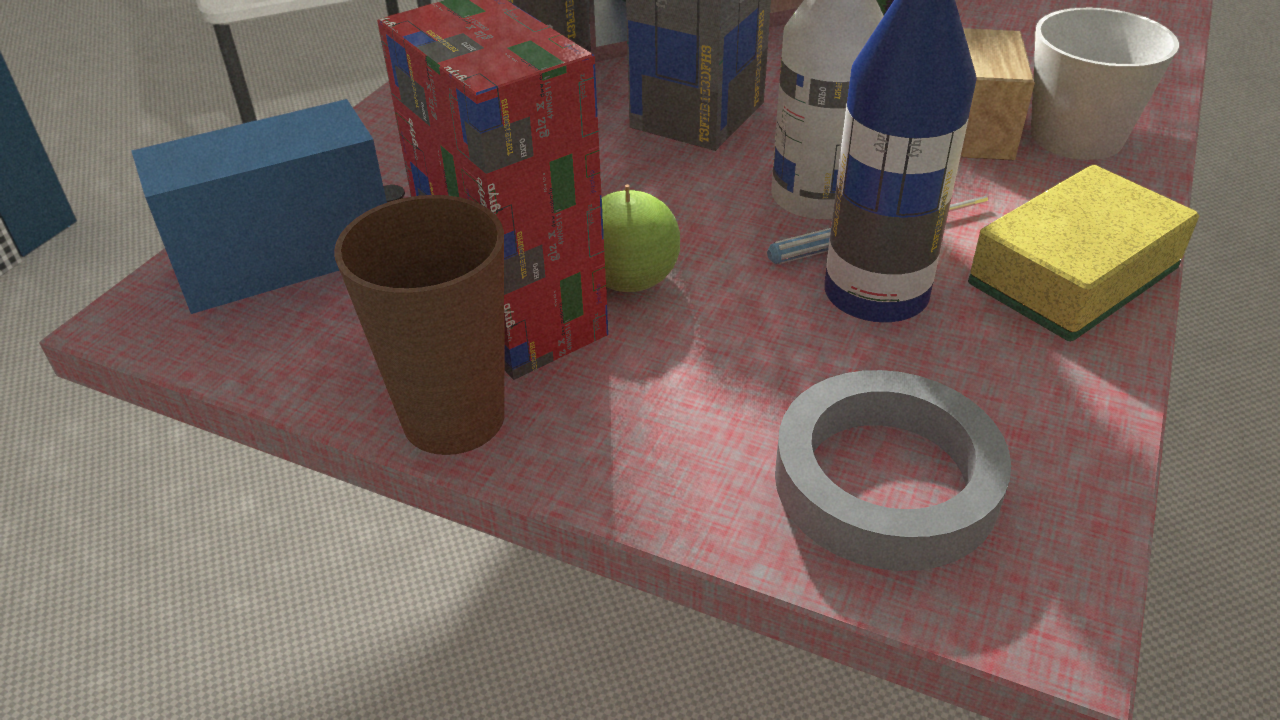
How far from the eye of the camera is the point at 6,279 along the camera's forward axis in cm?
206.2

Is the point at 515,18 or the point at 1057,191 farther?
the point at 1057,191

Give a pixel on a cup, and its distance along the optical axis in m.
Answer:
[1090, 91], 0.682 m

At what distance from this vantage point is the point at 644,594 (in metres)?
1.477

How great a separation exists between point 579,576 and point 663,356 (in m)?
0.982

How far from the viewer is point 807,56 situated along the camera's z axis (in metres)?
0.608

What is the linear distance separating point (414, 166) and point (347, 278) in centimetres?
12.3

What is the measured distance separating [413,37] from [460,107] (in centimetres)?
5.3

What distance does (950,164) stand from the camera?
0.536 metres

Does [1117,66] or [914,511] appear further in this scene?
[1117,66]

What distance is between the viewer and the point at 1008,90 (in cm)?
68.9

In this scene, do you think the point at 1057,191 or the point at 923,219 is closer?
the point at 923,219

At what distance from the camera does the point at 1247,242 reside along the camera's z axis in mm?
2081

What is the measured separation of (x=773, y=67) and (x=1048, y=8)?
271 millimetres

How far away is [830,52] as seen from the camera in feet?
1.969

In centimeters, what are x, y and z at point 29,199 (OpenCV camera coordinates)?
(-122.4, -32.2, 209.0)

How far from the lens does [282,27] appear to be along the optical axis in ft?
9.587

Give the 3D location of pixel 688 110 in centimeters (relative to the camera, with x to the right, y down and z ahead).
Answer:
(3.4, -17.5, 73.0)
